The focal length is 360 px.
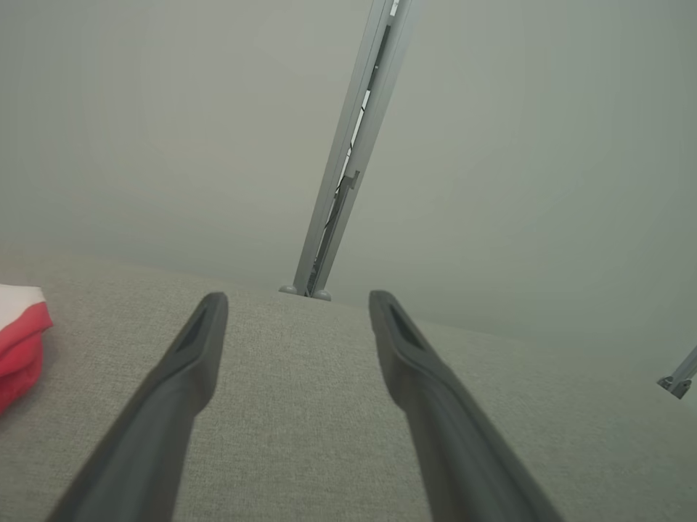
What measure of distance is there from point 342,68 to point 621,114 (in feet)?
1.769

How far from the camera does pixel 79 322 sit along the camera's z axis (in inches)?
10.52

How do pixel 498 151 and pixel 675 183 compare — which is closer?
pixel 498 151

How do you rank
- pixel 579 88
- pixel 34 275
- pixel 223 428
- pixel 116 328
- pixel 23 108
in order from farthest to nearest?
pixel 579 88 > pixel 23 108 > pixel 34 275 > pixel 116 328 > pixel 223 428

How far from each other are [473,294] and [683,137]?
0.509 metres

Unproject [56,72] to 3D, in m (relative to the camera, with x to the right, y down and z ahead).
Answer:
(-0.469, -0.308, 0.523)

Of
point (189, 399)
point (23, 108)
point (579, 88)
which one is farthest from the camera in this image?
point (579, 88)

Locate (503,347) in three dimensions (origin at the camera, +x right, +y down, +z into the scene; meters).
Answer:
(0.206, 0.117, 0.498)

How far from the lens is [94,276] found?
345 millimetres

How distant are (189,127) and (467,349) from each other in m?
0.556

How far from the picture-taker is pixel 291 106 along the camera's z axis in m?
0.612

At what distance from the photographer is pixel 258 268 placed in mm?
717

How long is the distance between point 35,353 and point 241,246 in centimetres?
51.0

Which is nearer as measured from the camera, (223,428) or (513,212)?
(223,428)

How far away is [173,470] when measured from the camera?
6.2 centimetres

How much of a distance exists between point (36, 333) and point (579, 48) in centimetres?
86.8

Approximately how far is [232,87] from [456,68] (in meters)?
0.383

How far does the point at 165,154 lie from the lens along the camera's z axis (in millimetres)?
603

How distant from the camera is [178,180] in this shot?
2.044ft

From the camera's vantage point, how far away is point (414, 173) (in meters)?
0.708

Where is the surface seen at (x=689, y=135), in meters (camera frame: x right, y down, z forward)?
(0.676, -0.251, 0.767)

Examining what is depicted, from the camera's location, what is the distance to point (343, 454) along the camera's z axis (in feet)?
0.780
